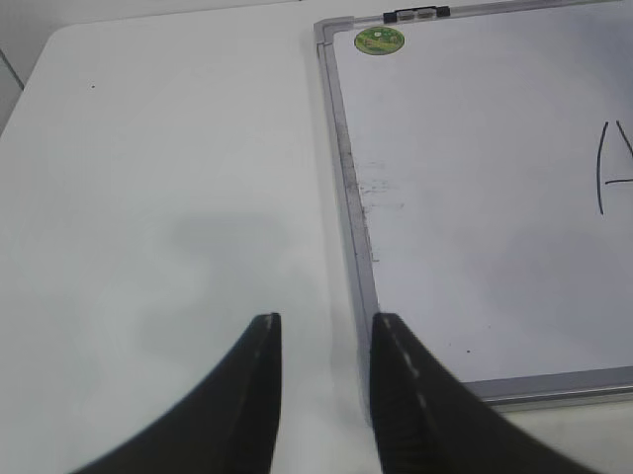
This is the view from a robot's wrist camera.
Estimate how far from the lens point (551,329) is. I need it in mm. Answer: Looks like 323 mm.
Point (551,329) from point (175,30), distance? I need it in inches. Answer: Just about 20.5 in.
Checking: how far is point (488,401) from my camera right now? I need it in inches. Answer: 11.7 in or so.
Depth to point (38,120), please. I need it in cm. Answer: Depth: 50.2 cm.
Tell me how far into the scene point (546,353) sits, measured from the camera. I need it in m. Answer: I'd say 0.313 m.
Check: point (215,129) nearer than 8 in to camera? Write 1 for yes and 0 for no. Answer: 0
